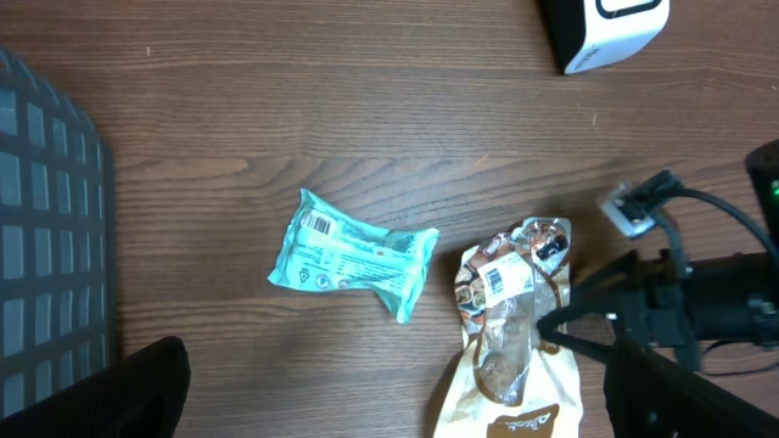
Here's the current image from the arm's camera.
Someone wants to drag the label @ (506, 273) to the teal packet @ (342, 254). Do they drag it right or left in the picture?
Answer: left
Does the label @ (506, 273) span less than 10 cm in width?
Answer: yes
